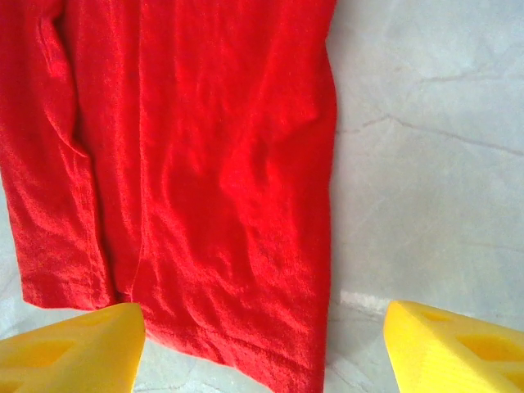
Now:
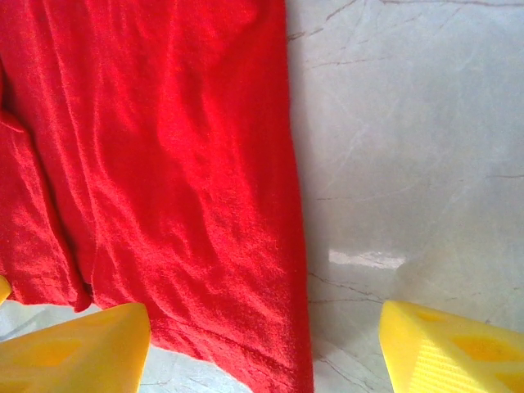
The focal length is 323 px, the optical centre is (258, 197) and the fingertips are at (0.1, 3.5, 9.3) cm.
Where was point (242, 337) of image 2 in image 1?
[268, 344]
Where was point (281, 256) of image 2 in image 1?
[313, 283]
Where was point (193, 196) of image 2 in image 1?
[242, 230]
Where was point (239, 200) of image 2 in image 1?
[285, 238]
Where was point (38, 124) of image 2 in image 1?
[102, 152]
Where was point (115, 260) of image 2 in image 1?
[158, 274]
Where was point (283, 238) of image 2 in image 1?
[317, 270]
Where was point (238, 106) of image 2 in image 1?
[295, 173]
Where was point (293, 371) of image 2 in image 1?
[311, 371]
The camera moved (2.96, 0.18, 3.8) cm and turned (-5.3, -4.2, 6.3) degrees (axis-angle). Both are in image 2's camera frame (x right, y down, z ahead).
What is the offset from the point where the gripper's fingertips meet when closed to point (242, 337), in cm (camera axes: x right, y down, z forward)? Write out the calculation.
Match in image 1: (268, 344)
Lens distortion: small
Without the rotation = (268, 344) rotated by (5.3, 4.2, -6.3) degrees = (305, 307)
Shift in x = 305 - 242 = 63 px
Pixels from centre = 305 - 258 = 47 px
Depth = (focal length × move right - pixels from centre × move ahead) / shift = (323 × 2.96 - 47 × 3.8) / 63 = (956.08 - 178.6) / 63 = 777.48 / 63 = 12.3 cm
Right of the camera = (x - centre x) × depth / focal length = (242 - 258) × 12.3 / 323 = -0.6 cm
Down from the camera = (y - centre y) × depth / focal length = (337 - 197) × 12.3 / 323 = 5.3 cm
Offset = (right, down, depth) - fingertips = (-0.6, 5.3, 12.3) - (0.1, 3.5, 9.3) = (-0.7, 1.8, 3.0) cm
Between the fingers? no
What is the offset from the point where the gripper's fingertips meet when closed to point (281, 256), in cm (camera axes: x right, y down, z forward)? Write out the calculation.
Match in image 1: (313, 283)
Lens distortion: small
Without the rotation = (313, 283) rotated by (5.3, 4.2, -6.3) degrees = (344, 245)
Shift in x = 344 - 281 = 63 px
Pixels from centre = 344 - 258 = 86 px
Depth = (focal length × move right - pixels from centre × move ahead) / shift = (323 × 2.96 - 86 × 3.8) / 63 = (956.08 - 326.8) / 63 = 629.28 / 63 = 10.0 cm
Right of the camera = (x - centre x) × depth / focal length = (281 - 258) × 10.0 / 323 = 0.7 cm
Down from the camera = (y - centre y) × depth / focal length = (256 - 197) × 10.0 / 323 = 1.8 cm
Offset = (right, down, depth) - fingertips = (0.7, 1.8, 10.0) - (0.1, 3.5, 9.3) = (0.6, -1.7, 0.7) cm
Between the fingers? maybe
